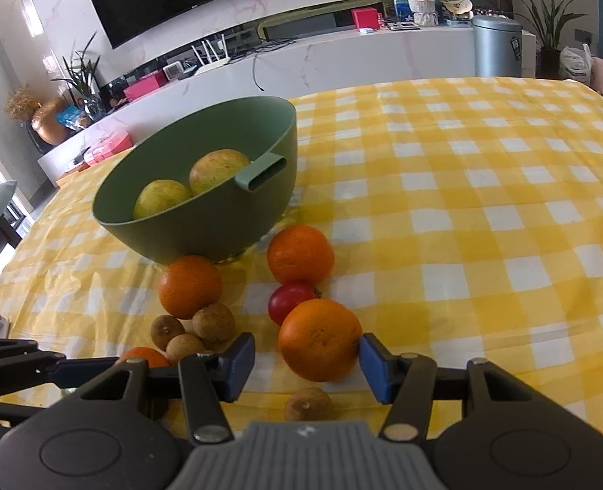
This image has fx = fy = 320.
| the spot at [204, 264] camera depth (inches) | 8.4 |
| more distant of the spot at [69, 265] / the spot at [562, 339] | spot at [69, 265] |
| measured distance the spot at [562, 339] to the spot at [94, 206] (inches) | 14.2 |
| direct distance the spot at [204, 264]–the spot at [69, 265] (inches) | 10.2 |
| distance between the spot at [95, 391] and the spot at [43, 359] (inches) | 5.0 |
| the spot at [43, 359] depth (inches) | 5.4 |
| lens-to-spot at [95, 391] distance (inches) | 2.5 |
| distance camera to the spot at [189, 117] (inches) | 12.8 |
